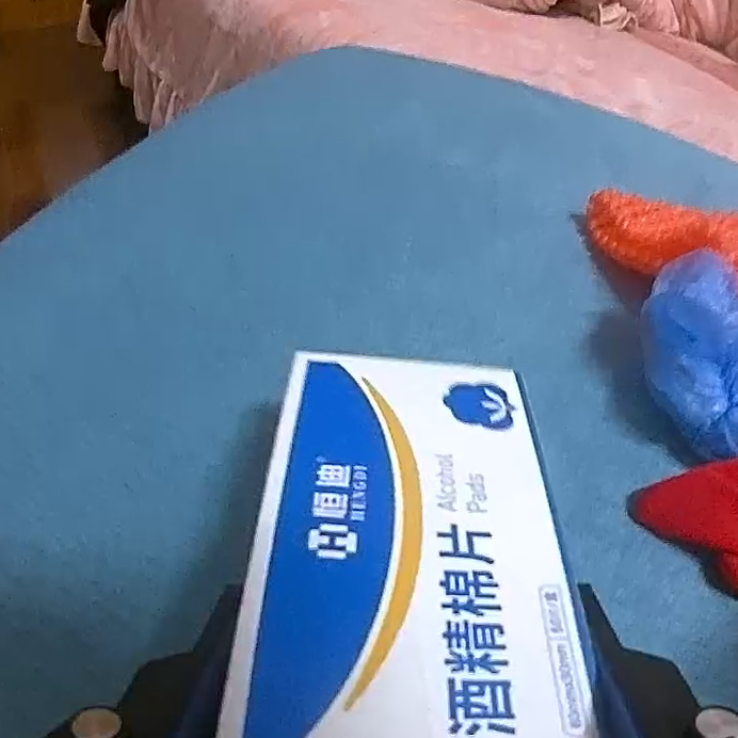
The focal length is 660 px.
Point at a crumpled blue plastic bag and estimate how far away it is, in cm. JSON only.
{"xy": [723, 366], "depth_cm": 18.3}
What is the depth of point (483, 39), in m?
0.639
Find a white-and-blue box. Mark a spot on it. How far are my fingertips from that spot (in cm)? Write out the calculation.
Where the fingertips would meet: pixel (407, 616), depth ~ 13.1 cm
White-and-blue box: pixel (404, 574), depth ~ 10.6 cm
Forward = object depth - fingertip depth = 10.6 - 13.1 = -2.5 cm
Right of the fingertips ~ 0.0 cm
Down from the fingertips ~ -1.4 cm
Distance = sqrt(forward**2 + right**2 + down**2) = sqrt((-2.5)**2 + 0.0**2 + (-1.4)**2) = 2.9 cm
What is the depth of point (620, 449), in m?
0.197
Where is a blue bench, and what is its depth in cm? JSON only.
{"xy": [31, 383], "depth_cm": 17.6}
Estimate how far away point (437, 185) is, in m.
0.290
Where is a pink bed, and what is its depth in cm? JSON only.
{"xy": [512, 29], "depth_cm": 71.1}
